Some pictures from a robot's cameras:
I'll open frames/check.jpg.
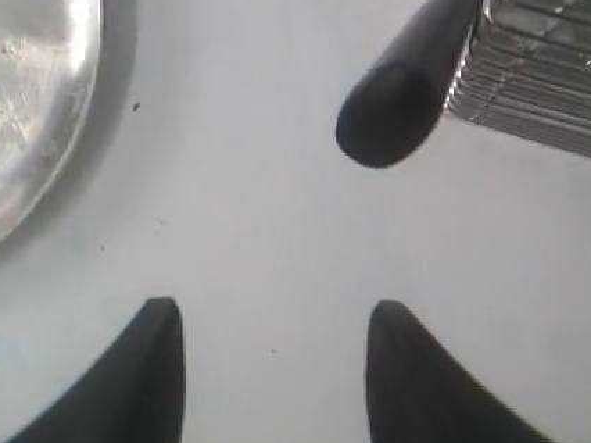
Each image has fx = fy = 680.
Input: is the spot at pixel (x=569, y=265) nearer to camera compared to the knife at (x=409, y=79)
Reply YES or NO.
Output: NO
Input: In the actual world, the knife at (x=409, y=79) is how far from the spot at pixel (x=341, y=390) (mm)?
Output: 221 millimeters
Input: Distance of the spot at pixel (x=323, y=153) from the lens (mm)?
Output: 325 millimeters
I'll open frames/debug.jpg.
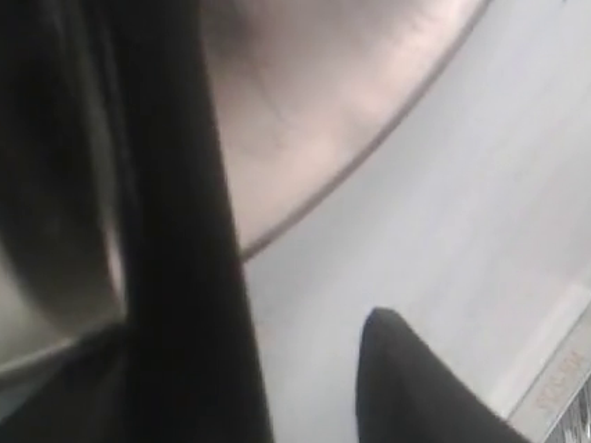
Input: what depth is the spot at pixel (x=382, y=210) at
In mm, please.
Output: 150 millimeters
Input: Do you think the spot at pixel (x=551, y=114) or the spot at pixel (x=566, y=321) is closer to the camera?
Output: the spot at pixel (x=551, y=114)
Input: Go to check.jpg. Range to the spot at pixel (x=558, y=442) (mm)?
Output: 305 millimeters
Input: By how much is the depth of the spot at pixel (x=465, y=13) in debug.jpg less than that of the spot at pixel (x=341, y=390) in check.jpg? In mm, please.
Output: 172 millimeters
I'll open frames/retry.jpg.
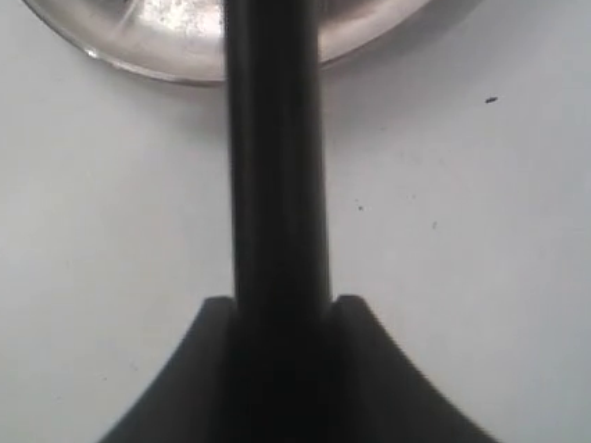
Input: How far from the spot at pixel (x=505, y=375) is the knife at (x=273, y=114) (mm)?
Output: 200 millimeters
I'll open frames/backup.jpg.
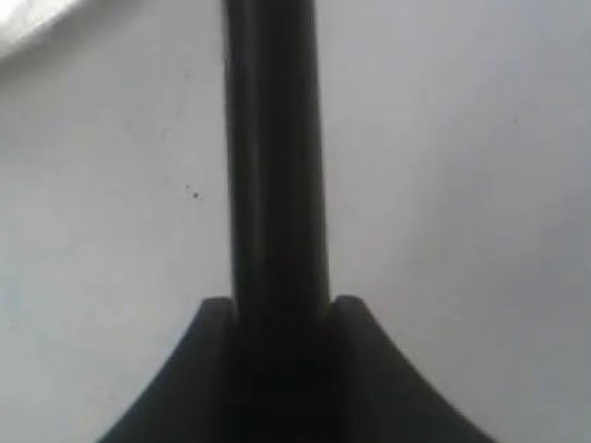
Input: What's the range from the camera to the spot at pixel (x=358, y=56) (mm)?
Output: 182 millimeters
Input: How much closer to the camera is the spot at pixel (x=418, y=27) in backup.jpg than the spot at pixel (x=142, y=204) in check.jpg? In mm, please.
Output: 149 millimeters
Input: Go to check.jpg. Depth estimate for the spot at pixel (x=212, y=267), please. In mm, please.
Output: 323 millimeters
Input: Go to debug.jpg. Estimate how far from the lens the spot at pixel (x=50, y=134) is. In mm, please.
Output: 93 millimeters
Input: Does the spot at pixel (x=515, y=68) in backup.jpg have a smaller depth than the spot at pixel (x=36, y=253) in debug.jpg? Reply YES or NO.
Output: NO
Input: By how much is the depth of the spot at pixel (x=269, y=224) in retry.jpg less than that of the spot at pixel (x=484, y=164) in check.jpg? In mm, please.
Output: 213 millimeters
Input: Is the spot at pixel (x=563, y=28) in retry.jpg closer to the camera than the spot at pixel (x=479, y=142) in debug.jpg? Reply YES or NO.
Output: NO
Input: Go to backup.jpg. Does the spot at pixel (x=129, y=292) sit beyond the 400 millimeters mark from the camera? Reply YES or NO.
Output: NO
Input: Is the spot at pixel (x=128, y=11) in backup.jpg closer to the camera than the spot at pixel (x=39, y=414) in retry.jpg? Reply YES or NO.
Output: YES
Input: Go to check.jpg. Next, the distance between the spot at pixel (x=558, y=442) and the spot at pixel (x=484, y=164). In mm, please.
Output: 126 millimeters
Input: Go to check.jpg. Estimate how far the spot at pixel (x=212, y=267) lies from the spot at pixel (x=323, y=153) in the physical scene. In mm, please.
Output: 76 millimeters
